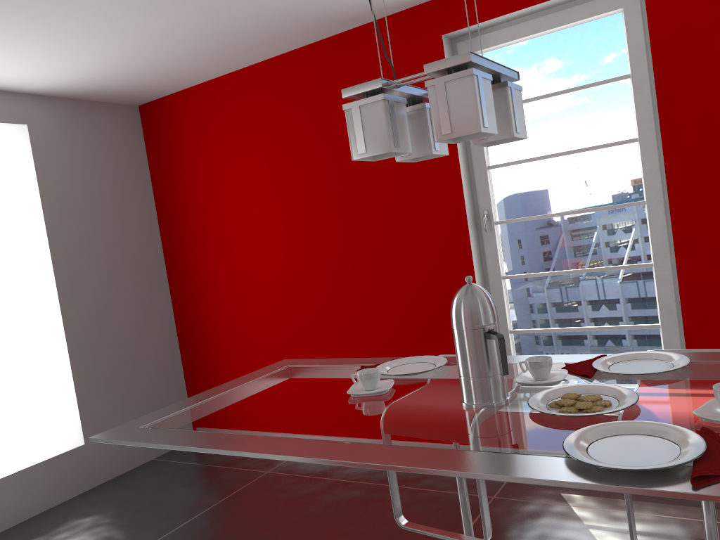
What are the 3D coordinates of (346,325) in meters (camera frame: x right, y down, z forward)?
(-0.09, 0.36, 3.97)

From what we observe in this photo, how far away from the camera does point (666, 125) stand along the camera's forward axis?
2868mm

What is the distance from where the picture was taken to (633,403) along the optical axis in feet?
3.95

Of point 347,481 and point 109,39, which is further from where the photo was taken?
point 347,481

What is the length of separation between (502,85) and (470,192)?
2176 mm

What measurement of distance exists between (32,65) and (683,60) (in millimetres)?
3357

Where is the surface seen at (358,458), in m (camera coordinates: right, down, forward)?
(0.00, 0.35, 1.17)

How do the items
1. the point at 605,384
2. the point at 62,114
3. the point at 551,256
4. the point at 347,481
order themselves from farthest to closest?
1. the point at 62,114
2. the point at 347,481
3. the point at 551,256
4. the point at 605,384

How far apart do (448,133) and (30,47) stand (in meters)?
2.85

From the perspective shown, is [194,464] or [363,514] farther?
[194,464]

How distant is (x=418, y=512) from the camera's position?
3086mm

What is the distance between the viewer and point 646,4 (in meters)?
2.84

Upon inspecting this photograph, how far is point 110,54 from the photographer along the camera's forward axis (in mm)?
3490

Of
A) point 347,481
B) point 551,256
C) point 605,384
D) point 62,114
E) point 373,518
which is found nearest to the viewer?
point 605,384

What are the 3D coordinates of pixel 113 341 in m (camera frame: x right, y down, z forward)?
(-1.72, 0.50, 4.36)

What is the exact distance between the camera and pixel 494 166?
11.3 ft

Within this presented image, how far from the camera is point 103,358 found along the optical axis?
4277 mm

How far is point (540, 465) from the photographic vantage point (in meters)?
1.02

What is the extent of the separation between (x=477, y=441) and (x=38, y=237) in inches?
148

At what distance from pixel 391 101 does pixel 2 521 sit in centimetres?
364

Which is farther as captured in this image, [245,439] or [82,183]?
[82,183]

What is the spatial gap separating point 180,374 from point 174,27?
8.65 ft

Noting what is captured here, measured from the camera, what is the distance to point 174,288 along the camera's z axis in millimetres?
4772
